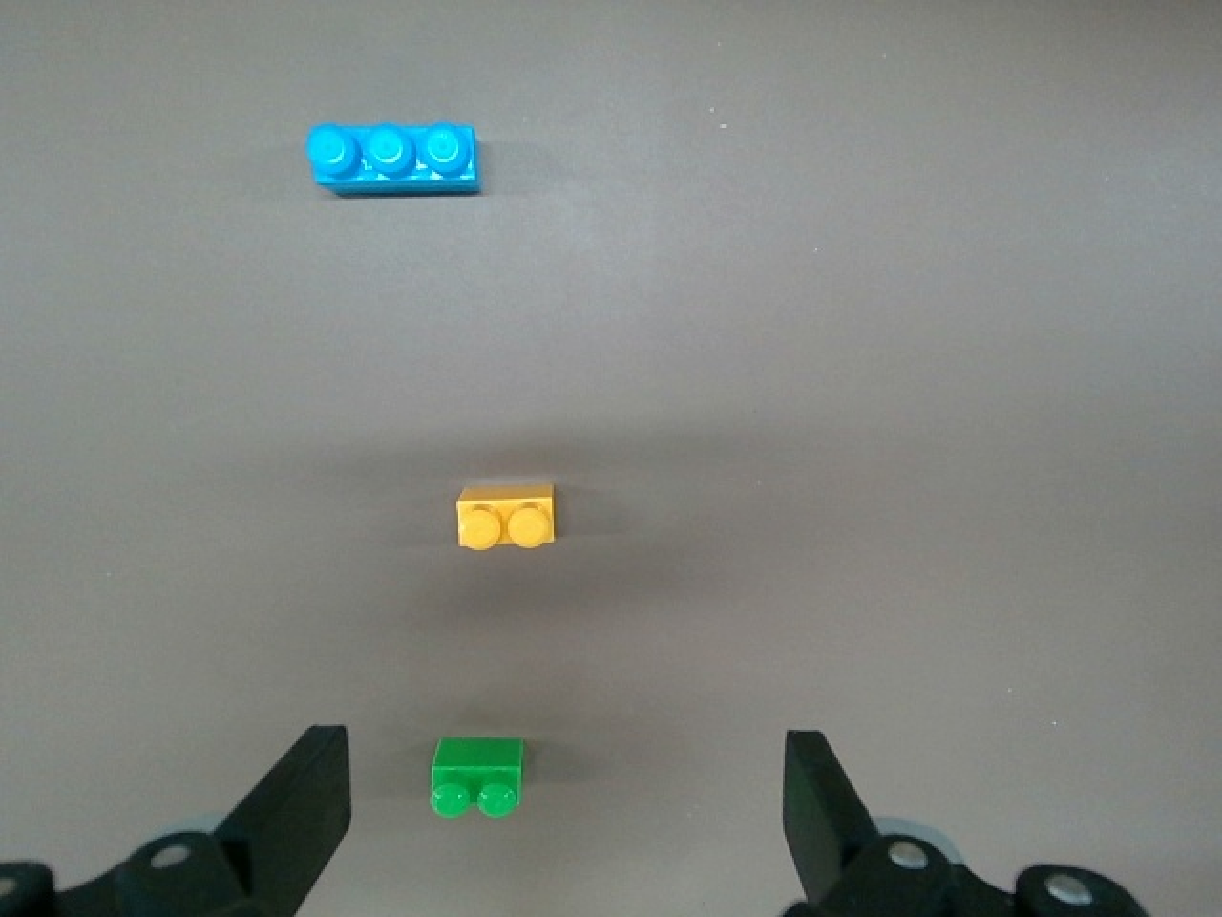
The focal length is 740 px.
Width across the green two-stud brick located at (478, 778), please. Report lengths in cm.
Around 6.4 cm.
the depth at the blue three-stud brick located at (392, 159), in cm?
Around 42.4 cm.
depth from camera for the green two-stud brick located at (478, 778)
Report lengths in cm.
Around 52.0 cm.
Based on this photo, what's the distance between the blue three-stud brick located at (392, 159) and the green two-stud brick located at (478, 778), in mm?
Around 410 mm.
